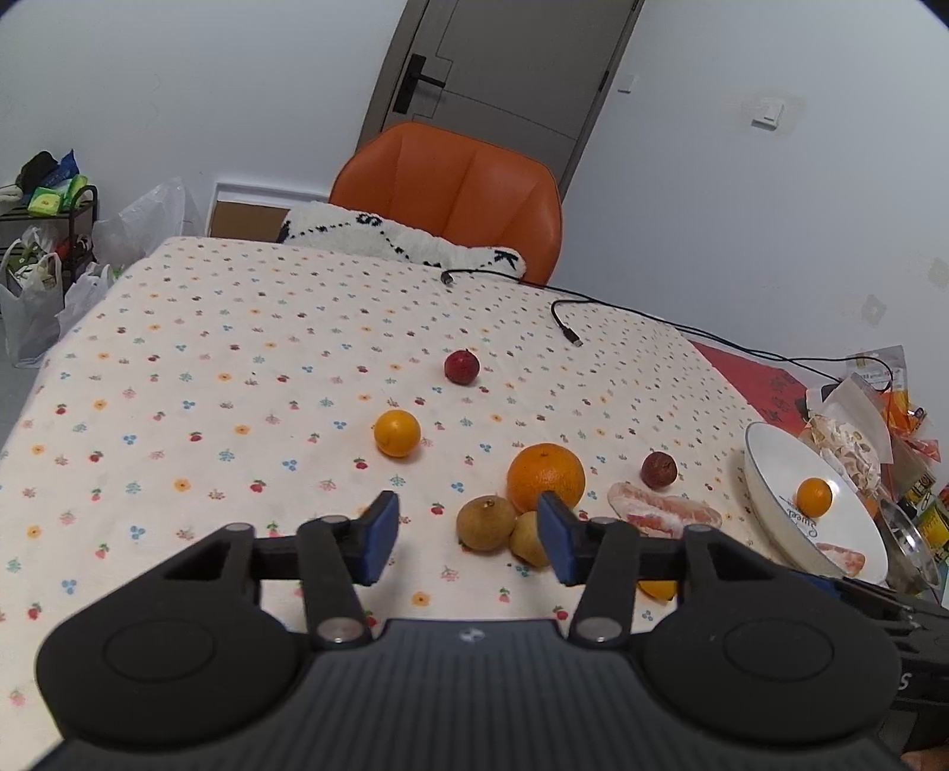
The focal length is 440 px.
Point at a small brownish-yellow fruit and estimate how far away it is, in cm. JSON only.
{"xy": [486, 520], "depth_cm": 19.3}
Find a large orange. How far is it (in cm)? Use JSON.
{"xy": [541, 467], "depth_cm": 22.0}
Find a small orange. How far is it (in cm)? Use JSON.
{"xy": [397, 432], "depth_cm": 22.7}
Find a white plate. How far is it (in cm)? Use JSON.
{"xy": [779, 461], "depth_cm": 36.8}
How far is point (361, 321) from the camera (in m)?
0.34
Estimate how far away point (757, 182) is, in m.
0.92
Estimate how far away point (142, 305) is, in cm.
25.9
